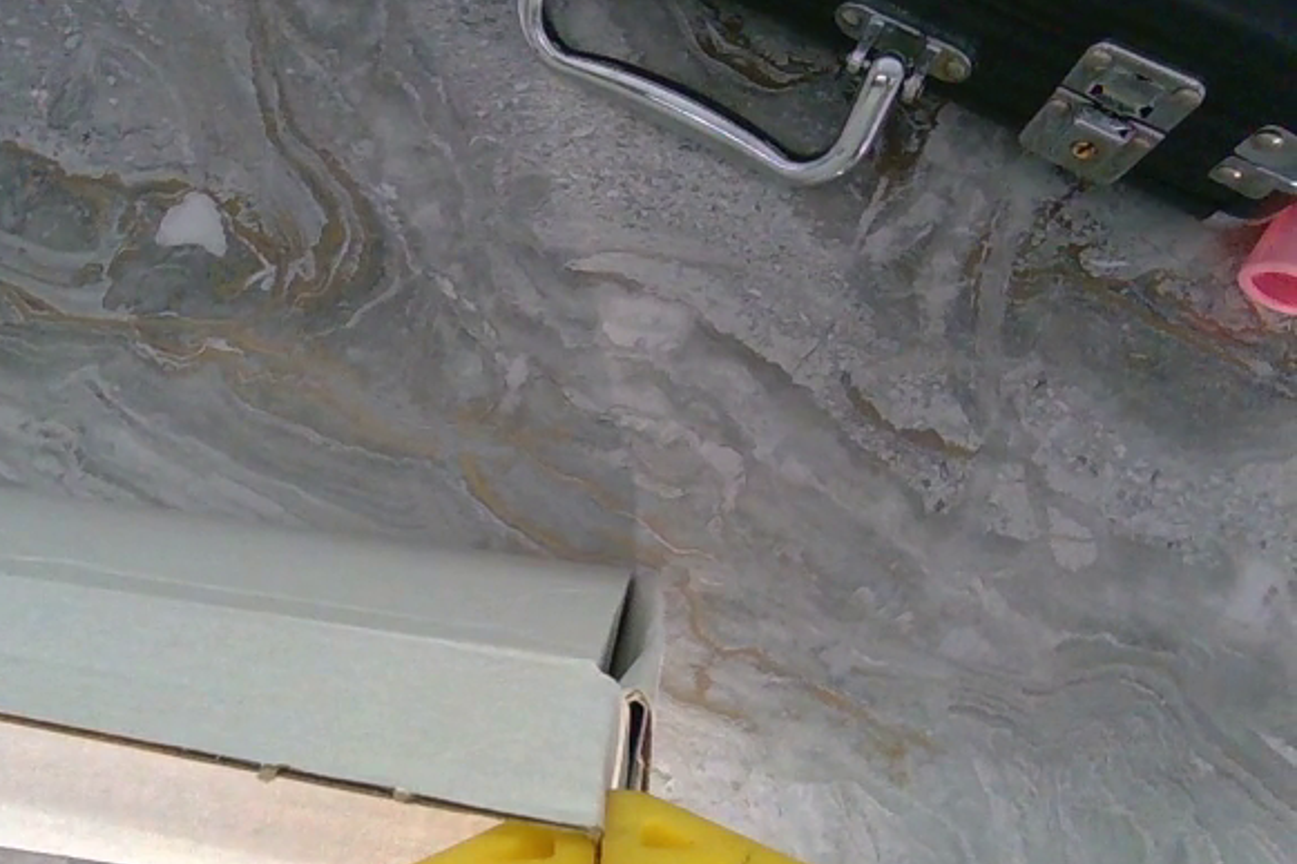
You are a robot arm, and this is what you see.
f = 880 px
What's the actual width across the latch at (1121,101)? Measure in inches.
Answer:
approximately 1.1 inches
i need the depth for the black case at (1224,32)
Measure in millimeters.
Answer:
approximately 175 millimeters
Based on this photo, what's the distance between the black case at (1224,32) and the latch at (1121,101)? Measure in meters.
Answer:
approximately 0.022 meters
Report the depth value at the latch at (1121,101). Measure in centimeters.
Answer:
approximately 19.5 centimeters
